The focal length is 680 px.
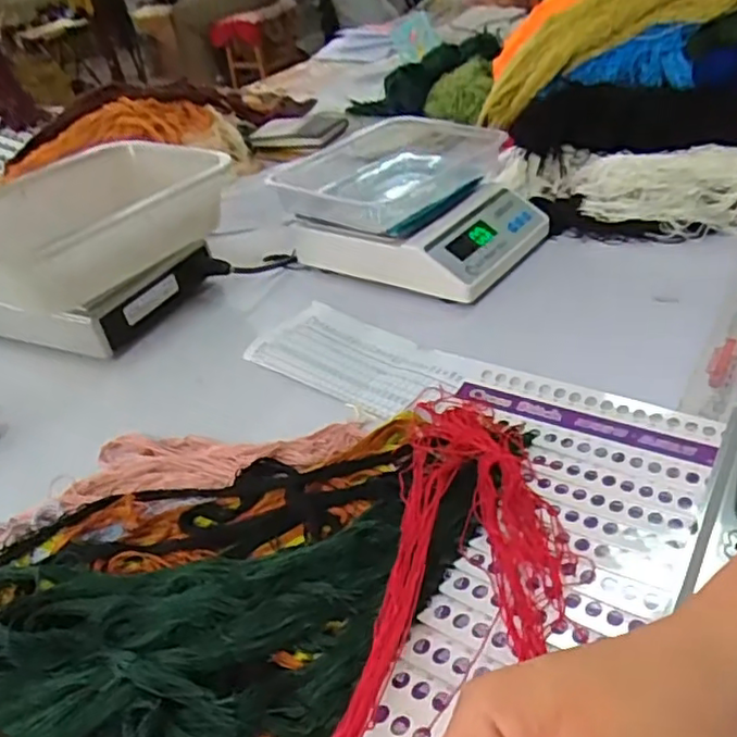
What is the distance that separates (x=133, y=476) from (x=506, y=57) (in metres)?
0.917

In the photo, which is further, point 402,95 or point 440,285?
point 402,95

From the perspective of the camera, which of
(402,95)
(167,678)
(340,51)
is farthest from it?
(340,51)

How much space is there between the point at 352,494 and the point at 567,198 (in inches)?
22.50

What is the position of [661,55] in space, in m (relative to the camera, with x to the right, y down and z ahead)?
(0.387, -0.407, 0.914)

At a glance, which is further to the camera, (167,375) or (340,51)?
(340,51)

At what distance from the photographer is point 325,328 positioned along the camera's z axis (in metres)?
0.712

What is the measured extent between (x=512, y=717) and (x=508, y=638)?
207 millimetres

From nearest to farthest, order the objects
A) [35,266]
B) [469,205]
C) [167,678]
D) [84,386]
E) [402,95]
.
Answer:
1. [167,678]
2. [35,266]
3. [84,386]
4. [469,205]
5. [402,95]

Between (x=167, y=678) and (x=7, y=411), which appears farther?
(x=7, y=411)

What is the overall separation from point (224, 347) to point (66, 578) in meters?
0.327

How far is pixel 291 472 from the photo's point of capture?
51.0 cm

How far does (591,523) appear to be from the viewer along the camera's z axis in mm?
449

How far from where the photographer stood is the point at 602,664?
0.186 meters

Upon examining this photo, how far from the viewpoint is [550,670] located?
0.195 metres

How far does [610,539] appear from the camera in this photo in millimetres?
434

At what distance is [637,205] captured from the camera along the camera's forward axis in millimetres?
819

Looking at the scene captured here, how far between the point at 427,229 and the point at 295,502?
1.255ft

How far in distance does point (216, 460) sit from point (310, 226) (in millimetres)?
350

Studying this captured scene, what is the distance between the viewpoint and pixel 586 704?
0.577ft

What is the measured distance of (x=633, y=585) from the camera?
0.400 metres

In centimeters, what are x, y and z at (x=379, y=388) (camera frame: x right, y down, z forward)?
(1.1, 2.0, 61.7)

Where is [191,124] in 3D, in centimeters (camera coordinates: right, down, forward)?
(-28.3, -39.1, 117.8)
